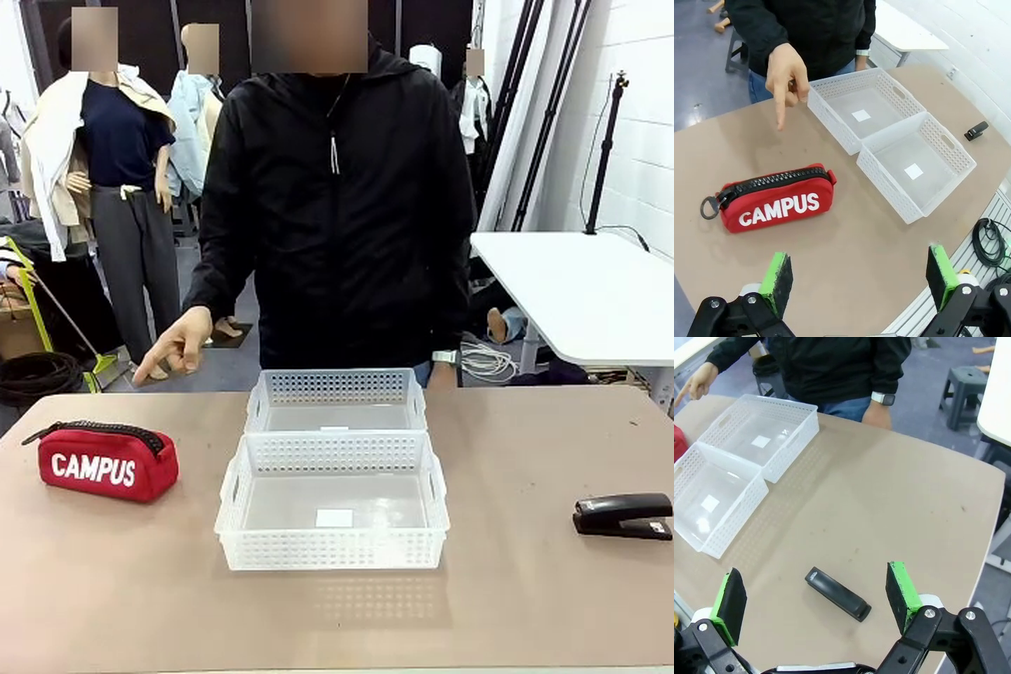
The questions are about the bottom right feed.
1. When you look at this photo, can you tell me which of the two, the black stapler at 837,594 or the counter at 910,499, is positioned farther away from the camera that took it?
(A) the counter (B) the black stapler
A
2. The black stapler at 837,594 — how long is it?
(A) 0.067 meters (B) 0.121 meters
B
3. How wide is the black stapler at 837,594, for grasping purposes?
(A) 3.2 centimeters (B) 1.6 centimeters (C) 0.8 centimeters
A
